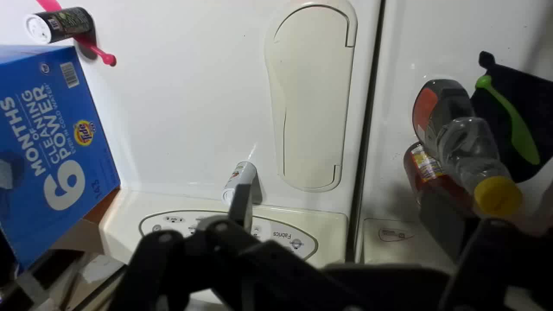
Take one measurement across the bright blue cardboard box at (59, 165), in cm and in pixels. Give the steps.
Real span ≈ 31.7 cm
Endpoints: (59, 46), (59, 236)
Apparent span = 236 - 46 = 190 px
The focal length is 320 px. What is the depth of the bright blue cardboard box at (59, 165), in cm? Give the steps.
Depth = focal length * real span / apparent span = 320 * 31.7 / 190 = 53.4 cm
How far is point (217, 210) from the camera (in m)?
0.64
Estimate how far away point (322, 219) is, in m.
0.61
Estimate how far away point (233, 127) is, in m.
0.57
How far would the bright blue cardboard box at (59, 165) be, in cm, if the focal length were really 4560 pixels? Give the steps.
Depth = focal length * real span / apparent span = 4560 * 31.7 / 190 = 760.8 cm
